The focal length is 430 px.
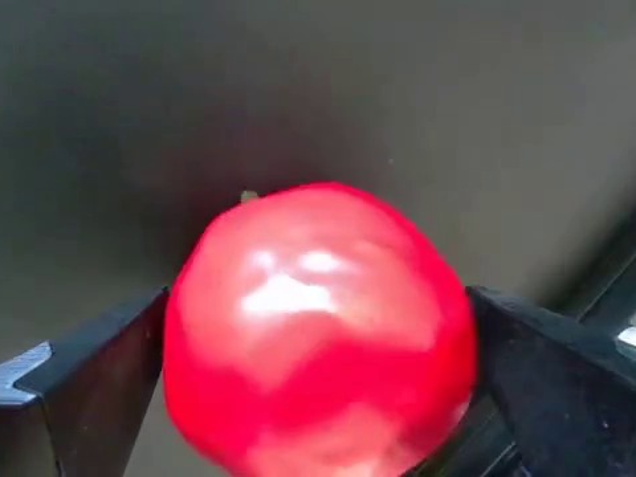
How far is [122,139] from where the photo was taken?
0.110 m

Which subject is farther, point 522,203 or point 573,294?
point 573,294

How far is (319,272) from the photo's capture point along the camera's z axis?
0.275ft

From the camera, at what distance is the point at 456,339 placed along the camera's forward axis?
0.089 metres

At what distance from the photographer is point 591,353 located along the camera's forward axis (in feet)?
0.240

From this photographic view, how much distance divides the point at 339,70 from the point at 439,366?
0.269ft

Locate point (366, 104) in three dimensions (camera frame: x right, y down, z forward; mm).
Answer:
(14, -39, 128)

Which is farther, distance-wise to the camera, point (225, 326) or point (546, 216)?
point (546, 216)

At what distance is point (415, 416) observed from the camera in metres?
0.085

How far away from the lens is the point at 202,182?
12.2cm

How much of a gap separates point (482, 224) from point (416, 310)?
0.089m

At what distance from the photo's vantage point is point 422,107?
0.134 meters

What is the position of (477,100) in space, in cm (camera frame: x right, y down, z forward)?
(5.0, -4.4, 13.9)

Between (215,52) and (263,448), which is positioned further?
(215,52)

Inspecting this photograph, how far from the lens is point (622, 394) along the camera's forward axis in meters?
0.066

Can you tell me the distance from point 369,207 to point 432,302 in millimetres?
25

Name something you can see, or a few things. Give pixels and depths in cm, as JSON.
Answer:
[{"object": "round red fruit", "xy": [316, 330], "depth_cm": 8.0}]

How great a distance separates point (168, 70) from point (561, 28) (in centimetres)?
12.0
